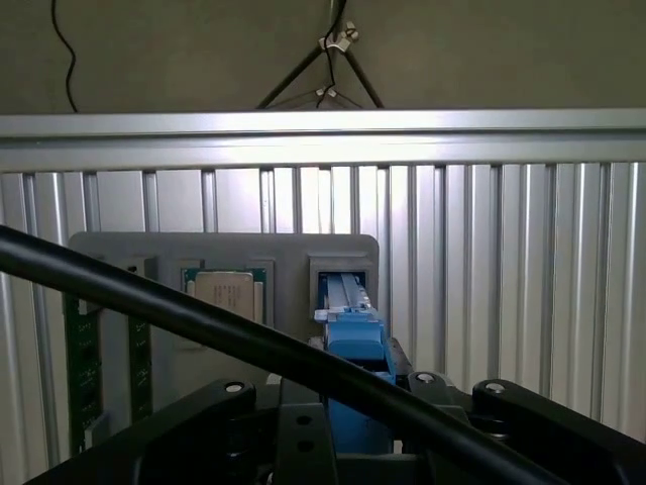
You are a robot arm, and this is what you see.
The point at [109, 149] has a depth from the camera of 26.4 cm.
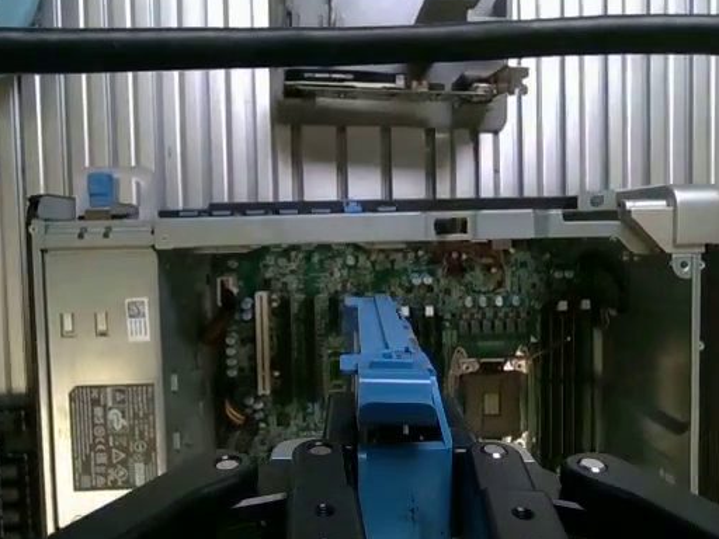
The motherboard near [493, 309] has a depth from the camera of 48.7 cm.
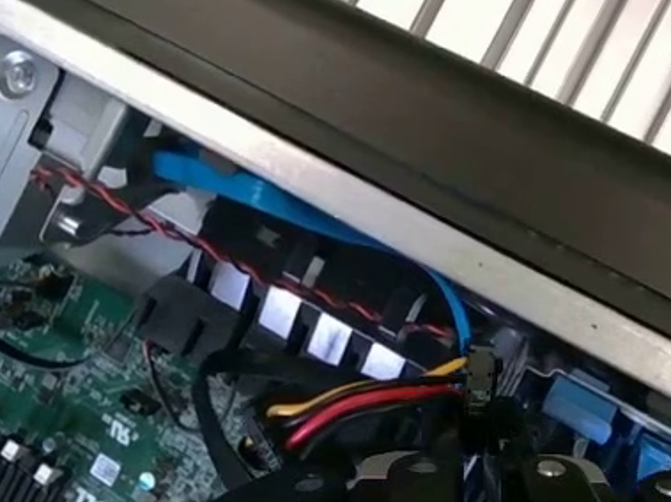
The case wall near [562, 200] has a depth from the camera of 15.0 cm.
